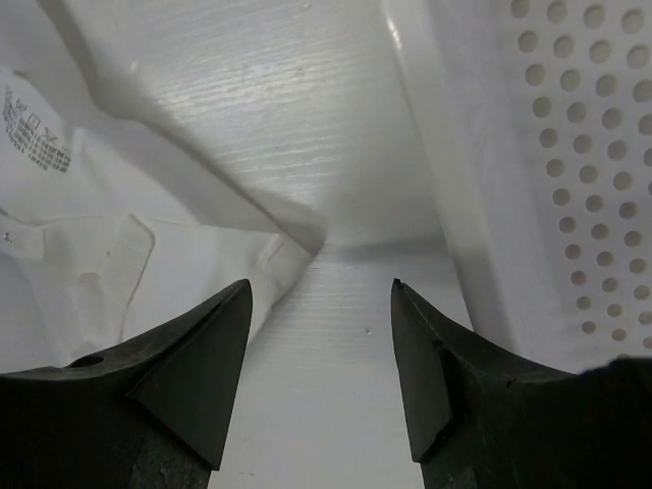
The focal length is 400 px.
> How far away does the bra at pixel x=103, y=234 sit from the point where this was shot (millimeters)? A rough figure will do. Answer in a sentence.
The range from the camera to the bra at pixel x=103, y=234 is 193 mm.
> How far away does pixel x=521, y=197 sit from the point where this was shot (millimeters)? A rough figure will do. Answer in a sentence.
The range from the camera to pixel x=521, y=197 is 160 mm.
> How far away does pixel x=13, y=241 sit from the point where this was shot (millimeters)? A rough figure will do. Answer in a sentence.
The range from the camera to pixel x=13, y=241 is 193 mm.
> How far away does pixel x=189, y=316 sit from the point where this was shot (millimeters)? A rough figure will do. Answer in a sentence.
The range from the camera to pixel x=189, y=316 is 106 mm.
> How far away does pixel x=167, y=270 sit from the point where this was shot (millimeters)? A rough figure will do. Answer in a sentence.
The range from the camera to pixel x=167, y=270 is 190 mm.
> How far away does pixel x=198, y=292 sit from the point where this was shot (millimeters)? A rough figure will do. Answer in a sentence.
The range from the camera to pixel x=198, y=292 is 185 mm.
> Find the depth of pixel x=207, y=177. Measure in millimeters. A rough figure will do. Answer in a sentence.
The distance between the lens and pixel x=207, y=177 is 195 mm.
